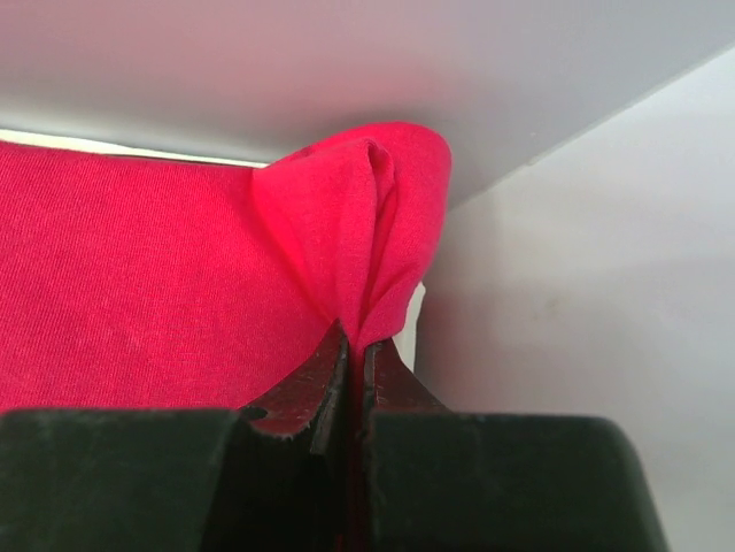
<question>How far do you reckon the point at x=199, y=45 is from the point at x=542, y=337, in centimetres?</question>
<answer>That's roughly 16 centimetres.</answer>
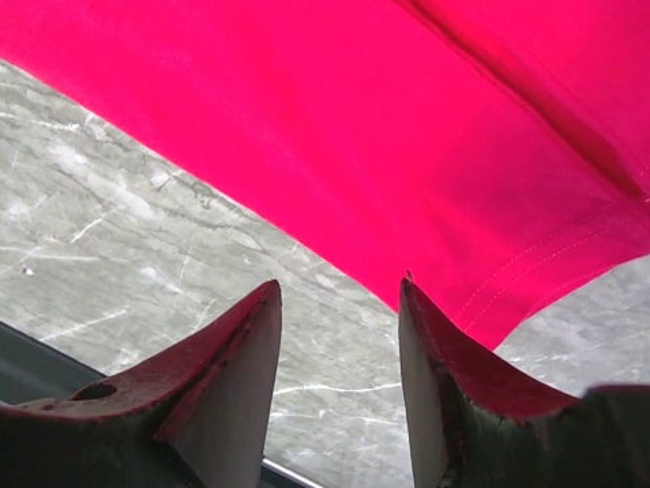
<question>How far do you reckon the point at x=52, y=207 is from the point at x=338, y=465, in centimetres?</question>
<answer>That's roughly 24 centimetres.</answer>
